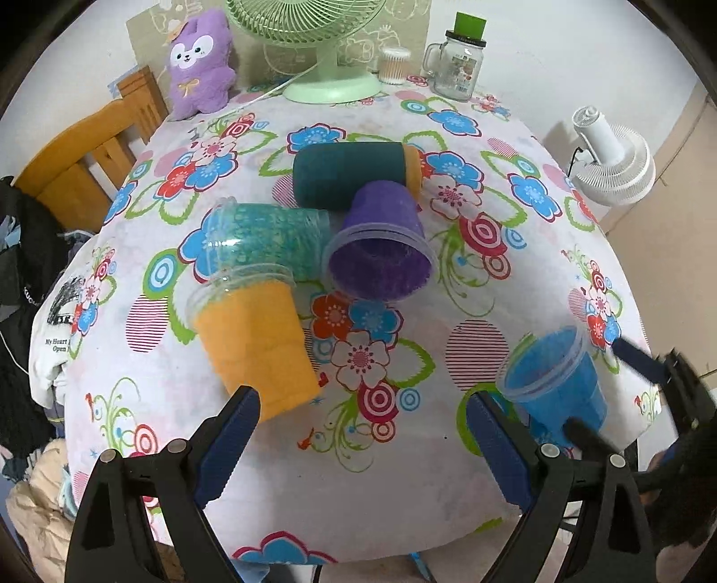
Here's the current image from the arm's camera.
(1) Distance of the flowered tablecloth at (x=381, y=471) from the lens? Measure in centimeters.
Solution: 16.6 centimeters
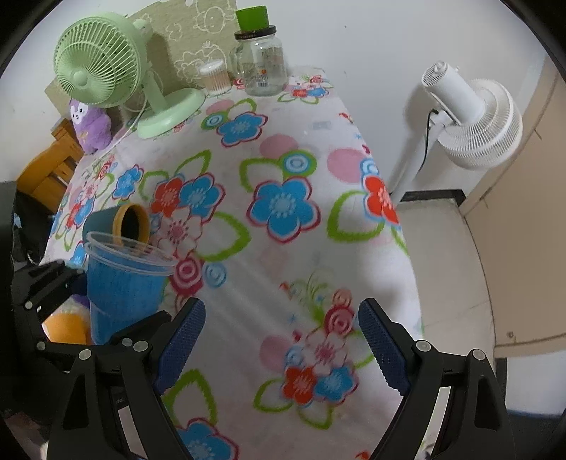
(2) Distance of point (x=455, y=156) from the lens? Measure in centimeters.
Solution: 37.5 centimeters
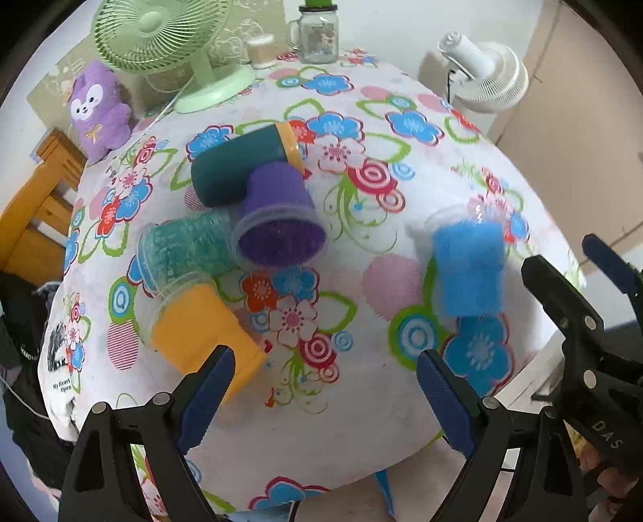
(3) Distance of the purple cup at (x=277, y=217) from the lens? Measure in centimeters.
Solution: 15.0 centimeters
